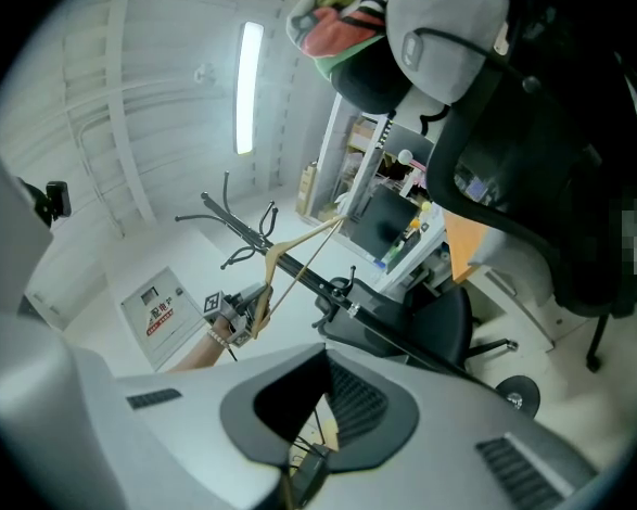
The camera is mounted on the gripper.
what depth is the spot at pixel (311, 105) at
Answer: 1743 mm
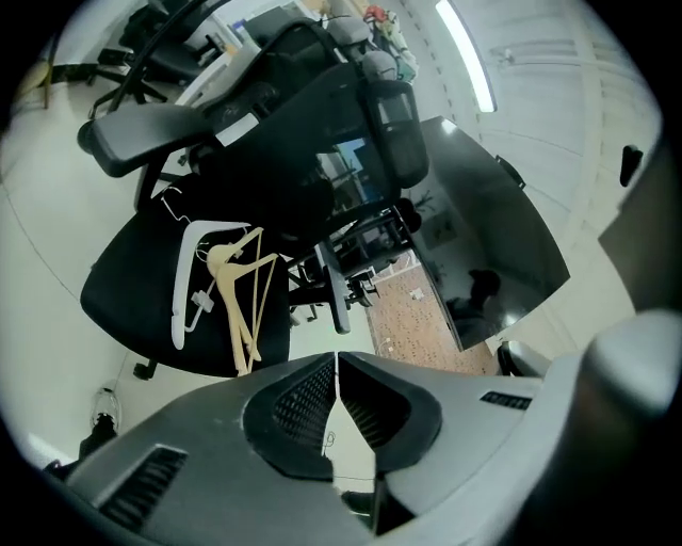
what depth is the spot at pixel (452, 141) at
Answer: 682 mm
